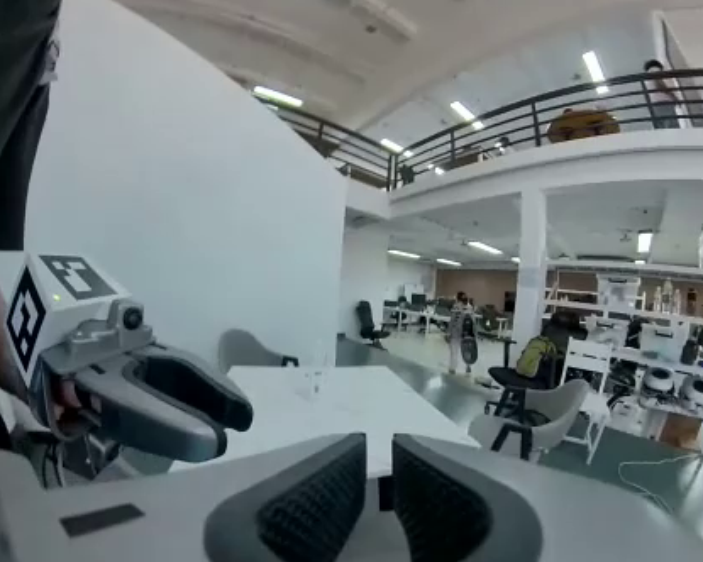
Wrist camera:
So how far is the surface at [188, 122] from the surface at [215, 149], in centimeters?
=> Best guess: 23.4 cm.
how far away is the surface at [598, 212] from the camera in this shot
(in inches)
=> Its depth is about 91.8 in.
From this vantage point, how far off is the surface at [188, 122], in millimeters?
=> Around 1286 mm.
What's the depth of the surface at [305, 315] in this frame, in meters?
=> I'd estimate 1.856 m.
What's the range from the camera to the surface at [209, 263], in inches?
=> Roughly 54.7 in.
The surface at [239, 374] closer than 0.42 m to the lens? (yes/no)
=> No
